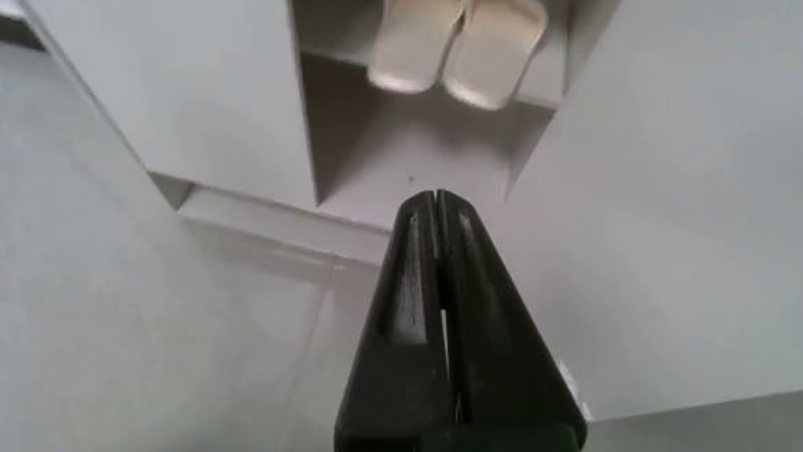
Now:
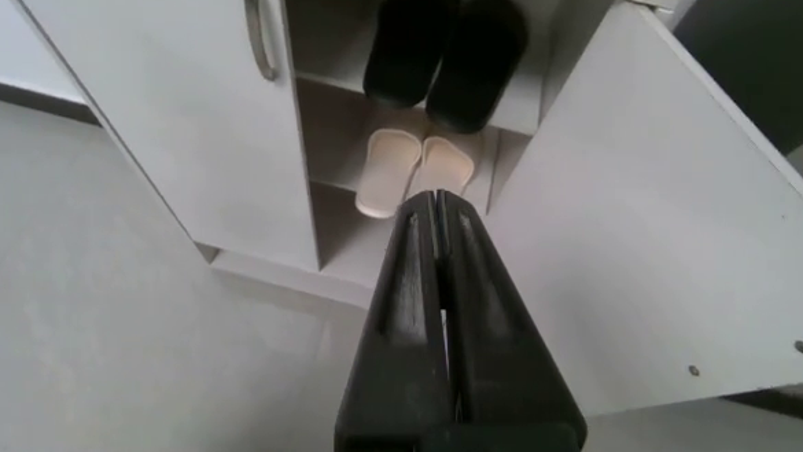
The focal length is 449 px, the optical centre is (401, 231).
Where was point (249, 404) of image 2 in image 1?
[224, 389]
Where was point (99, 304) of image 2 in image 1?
[33, 262]
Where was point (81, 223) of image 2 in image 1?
[20, 166]
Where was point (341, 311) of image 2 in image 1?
[347, 267]
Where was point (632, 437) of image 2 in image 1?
[738, 433]
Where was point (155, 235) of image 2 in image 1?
[112, 179]
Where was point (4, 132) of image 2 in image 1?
out of view
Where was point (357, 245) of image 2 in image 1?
[368, 174]
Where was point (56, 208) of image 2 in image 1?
out of view
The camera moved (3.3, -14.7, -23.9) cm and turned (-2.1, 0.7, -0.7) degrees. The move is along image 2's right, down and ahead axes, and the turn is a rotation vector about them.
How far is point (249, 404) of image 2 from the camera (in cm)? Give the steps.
Match in image 1: (224, 389)
Lens distortion: small
Without the rotation = (224, 389) rotated by (2.1, -0.7, 0.7) degrees = (218, 369)
Shift in y = 369 - 404 = -35 px
Pixels from centre = 369 - 231 = 138 px
Depth = (focal length * move down - pixels from centre * move ahead) / shift = (449 * (-14.7) - 138 * (-23.9)) / (-35) = (-6600.3 - (-3298.2)) / (-35) = -3302.1 / (-35) = 94.3 cm
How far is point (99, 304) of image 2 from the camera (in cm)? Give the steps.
Match in image 1: (33, 262)
Lens distortion: small
Without the rotation = (33, 262) rotated by (2.1, -0.7, 0.7) degrees = (24, 241)
Shift in x = 24 - 99 = -75 px
Pixels from centre = 24 - 401 = -377 px
Depth = (focal length * move right - pixels from centre * move ahead) / shift = (449 * 3.3 - (-377) * (-23.9)) / (-75) = (1481.7 - 9010.3) / (-75) = -7528.6 / (-75) = 100.4 cm
